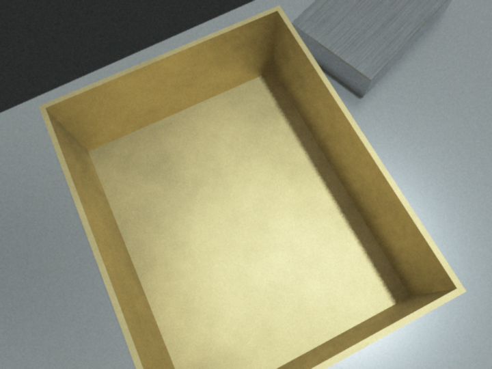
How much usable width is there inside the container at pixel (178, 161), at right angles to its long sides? 18.0 cm.
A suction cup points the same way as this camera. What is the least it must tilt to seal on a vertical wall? 71 degrees.
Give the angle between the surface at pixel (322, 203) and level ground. 0 degrees.
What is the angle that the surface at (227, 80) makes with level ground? 90 degrees.
